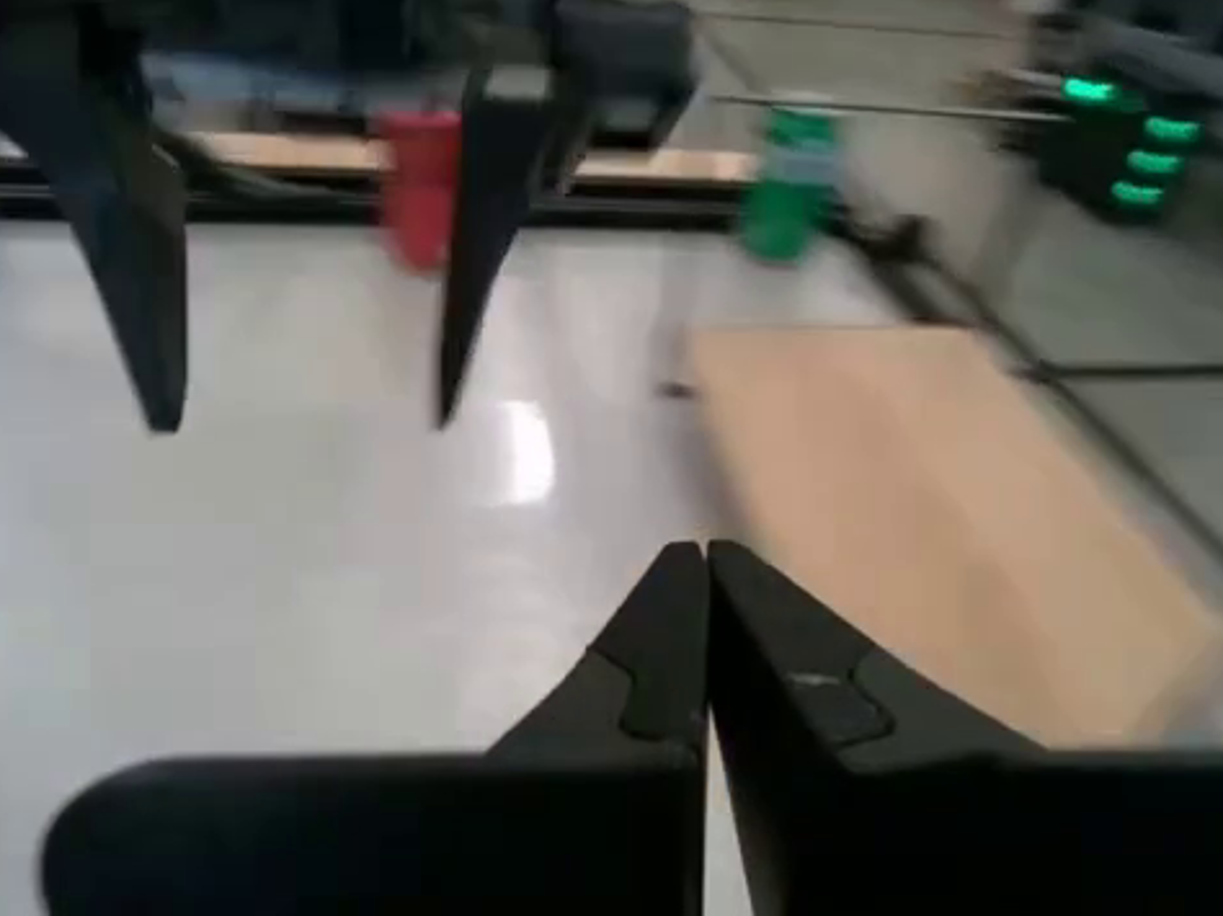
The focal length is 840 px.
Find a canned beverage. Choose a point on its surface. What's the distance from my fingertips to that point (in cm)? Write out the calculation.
Where the fingertips would meet: pixel (705, 588), depth ≈ 10.9 cm
Canned beverage: pixel (795, 184), depth ≈ 63.5 cm
Forward = object depth − fingertip depth = 63.5 − 10.9 = 52.6 cm
Right of the fingertips ≈ 12.0 cm
Down from the fingertips ≈ -21.8 cm
Total distance = √(forward² + right² + down²) = √(52.6² + 12.0² + (-21.8)²) = 58.2 cm
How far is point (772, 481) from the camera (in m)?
0.41
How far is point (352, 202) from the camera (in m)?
0.66
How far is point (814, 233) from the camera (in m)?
0.67
